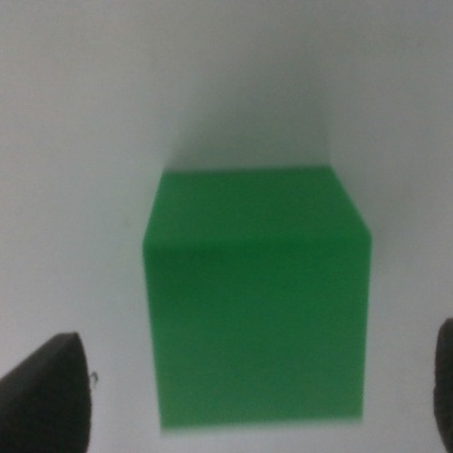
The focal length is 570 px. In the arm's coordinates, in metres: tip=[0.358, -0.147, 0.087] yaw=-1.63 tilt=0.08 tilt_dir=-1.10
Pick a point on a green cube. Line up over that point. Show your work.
Green cube: pixel (259, 298)
Going straight down, the gripper lands at: (269, 356)
Offset right in the picture ≈ -0.002 m
Offset up in the picture ≈ 0.014 m
Picture right, in the arm's axes = (cos(yaw), sin(yaw)) = (cos(-1.63), sin(-1.63)) = (-0.059, -0.998)
Picture up, in the arm's axes = (-sin(yaw), cos(yaw)) = (0.998, -0.059)
Move = offset right · picture right + offset up · picture up = -0.002 · (-0.059, -0.998) + 0.014 · (0.998, -0.059) = (0.014, 0.001) m
New position = tip + move = (0.358, -0.147) + (0.014, 0.001) = (0.372, -0.146) m
Distance to move = √(0.014² + 0.001²) = 0.014 m
Lined up to begin with (within 0.02 m)? 0.014 < 0.02, so yes
